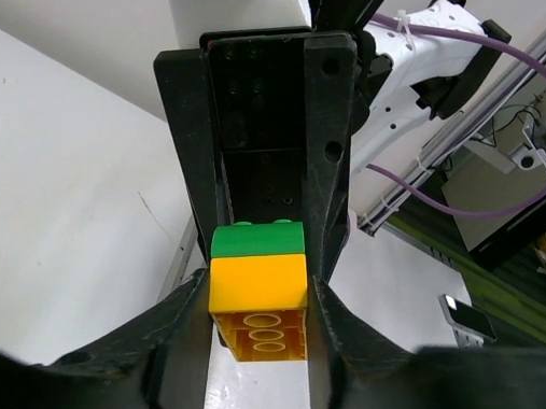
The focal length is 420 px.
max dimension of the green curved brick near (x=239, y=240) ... 0.032 m
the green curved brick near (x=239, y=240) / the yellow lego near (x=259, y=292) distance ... 0.021 m
